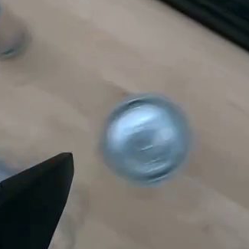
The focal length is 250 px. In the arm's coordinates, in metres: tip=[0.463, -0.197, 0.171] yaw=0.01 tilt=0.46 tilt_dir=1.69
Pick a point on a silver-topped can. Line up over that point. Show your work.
Silver-topped can: at (145, 139)
Going straight down, the gripper lands at: (163, 154)
Error right in the picture ≈ -0.011 m
Error up in the picture ≈ 0.010 m
Picture right, in the arm's axes = (cos(yaw), sin(yaw)) = (cos(0.01), sin(0.01)) = (1.000, 0.010)
Picture up, in the arm's axes = (-sin(yaw), cos(yaw)) = (-0.010, 1.000)
Move = error right × picture right + error up × picture up = -0.011 × (1.000, 0.010) + 0.010 × (-0.010, 1.000) = (-0.011, 0.010) m
Goal = tip + move = (0.463, -0.197) + (-0.011, 0.010) = (0.452, -0.187) m
Length of the move = √((-0.011)² + 0.010²) = 0.015 m
Lined up already (within 0.02 m)? 0.015 < 0.02, so yes
